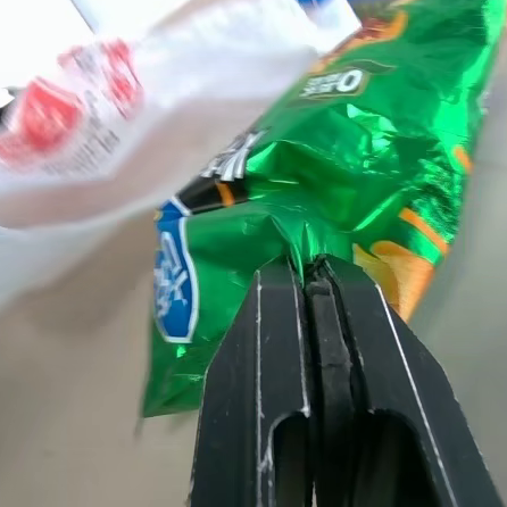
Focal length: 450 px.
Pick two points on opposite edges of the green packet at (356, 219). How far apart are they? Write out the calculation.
Real size ≈ 7.1 cm
Edge pixels: (257, 121), (426, 287)
Size in pixels = √((426 − 257)² + (287 − 121)²) = 237 px
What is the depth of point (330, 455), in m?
0.059
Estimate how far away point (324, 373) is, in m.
0.061
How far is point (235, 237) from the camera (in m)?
0.111
